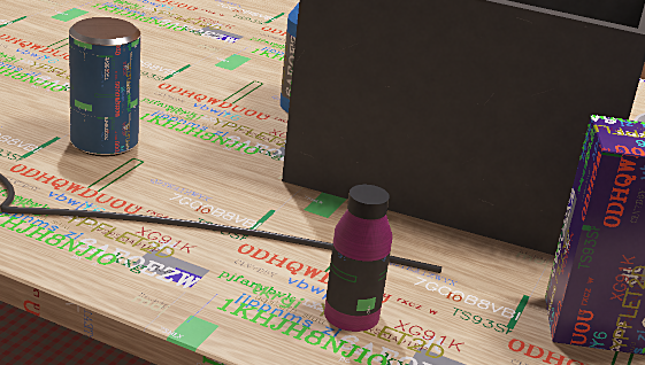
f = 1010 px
Input: Estimate the real-world distance between the point at column 7, row 359 and the can @ column 104, row 85. I need it in inches. Just the number.
Output: 36.7
Input: Please identify which of the can @ column 104, row 85 and the box @ column 632, row 234 is nearest the camera.
Output: box
Input: Find the depth of the point at column 356, row 317. I need it in inches. Just the number.
Output: 30.5
Input: Work out whether the point at column 7, row 359 or the point at column 530, row 146 is the more distant one.
Output: point at column 7, row 359
Input: Give me the range from the camera to the point at column 91, row 69. I need it in inches. Just the number.
Output: 37.0
